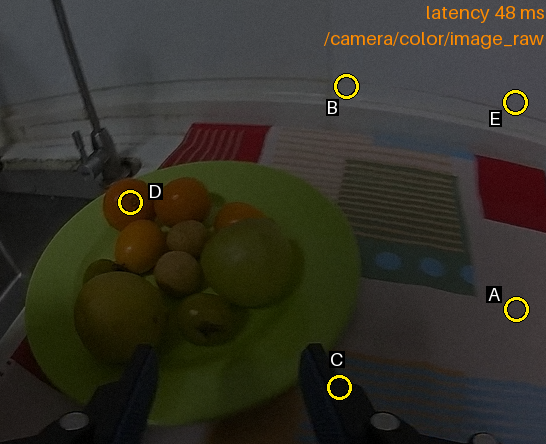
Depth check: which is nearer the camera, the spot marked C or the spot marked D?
The spot marked C

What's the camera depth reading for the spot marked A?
19.7 cm

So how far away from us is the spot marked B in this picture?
33.7 cm

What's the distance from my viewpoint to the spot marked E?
28.7 cm

